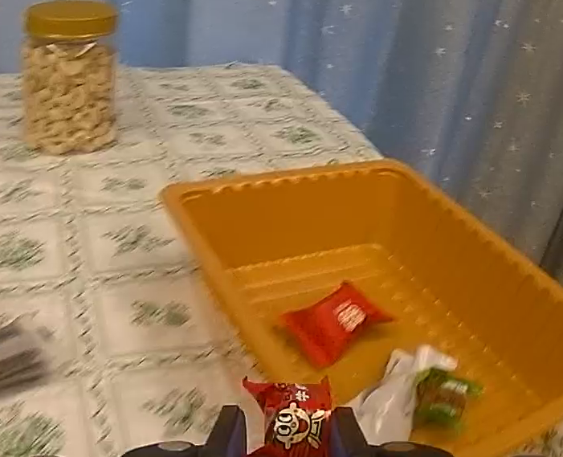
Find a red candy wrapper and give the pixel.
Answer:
[290, 437]

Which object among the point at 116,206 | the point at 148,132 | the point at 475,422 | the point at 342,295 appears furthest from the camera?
the point at 148,132

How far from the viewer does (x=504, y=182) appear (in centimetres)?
135.2

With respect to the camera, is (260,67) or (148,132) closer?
(148,132)

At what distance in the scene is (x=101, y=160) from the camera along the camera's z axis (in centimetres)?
55.7

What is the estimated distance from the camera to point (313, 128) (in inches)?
27.18

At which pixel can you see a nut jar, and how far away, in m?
(67, 87), 0.535 m

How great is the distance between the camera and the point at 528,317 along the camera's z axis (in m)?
0.379

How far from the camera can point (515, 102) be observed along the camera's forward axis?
125.1 cm

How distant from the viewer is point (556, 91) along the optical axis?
1.222m

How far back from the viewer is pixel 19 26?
2.429 feet

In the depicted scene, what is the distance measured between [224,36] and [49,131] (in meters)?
0.409

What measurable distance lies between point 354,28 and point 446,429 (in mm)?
827

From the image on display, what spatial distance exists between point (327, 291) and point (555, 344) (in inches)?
6.66

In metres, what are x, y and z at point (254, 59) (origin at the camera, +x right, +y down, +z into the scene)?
(-0.043, -0.263, 0.907)

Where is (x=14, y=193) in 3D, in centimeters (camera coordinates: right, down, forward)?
(-23.3, -3.4, 48.8)

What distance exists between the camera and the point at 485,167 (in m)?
1.339

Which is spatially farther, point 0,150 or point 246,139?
point 246,139
